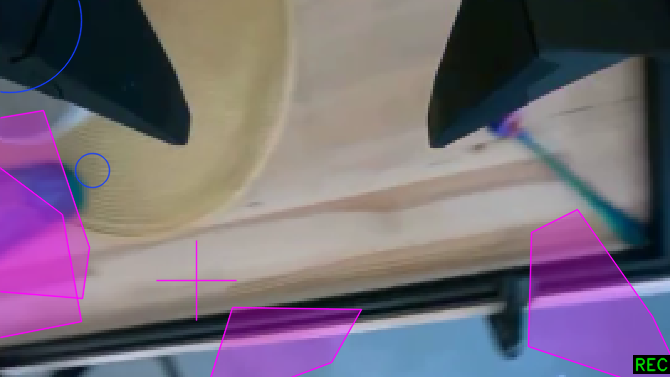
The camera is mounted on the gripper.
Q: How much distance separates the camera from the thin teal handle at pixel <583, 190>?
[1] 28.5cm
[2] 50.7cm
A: 1
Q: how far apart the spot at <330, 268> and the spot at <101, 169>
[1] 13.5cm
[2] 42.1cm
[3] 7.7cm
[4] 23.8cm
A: 4
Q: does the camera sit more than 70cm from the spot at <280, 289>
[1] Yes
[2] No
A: 2
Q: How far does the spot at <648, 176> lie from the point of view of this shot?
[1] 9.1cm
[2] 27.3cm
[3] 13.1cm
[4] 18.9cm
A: 2
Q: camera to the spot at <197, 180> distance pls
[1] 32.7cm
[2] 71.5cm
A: 1
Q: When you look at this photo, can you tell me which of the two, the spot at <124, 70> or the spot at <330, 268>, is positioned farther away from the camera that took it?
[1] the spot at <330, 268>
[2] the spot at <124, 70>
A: 1
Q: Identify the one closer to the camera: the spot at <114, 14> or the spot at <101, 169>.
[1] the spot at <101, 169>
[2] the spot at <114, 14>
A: 2
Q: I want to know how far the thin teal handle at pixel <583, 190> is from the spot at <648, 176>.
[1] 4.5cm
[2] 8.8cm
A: 1
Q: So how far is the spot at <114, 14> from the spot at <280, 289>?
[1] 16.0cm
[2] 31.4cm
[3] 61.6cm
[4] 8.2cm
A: 2
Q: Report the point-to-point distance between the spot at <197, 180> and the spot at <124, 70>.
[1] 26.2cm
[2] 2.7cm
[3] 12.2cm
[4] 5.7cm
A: 1
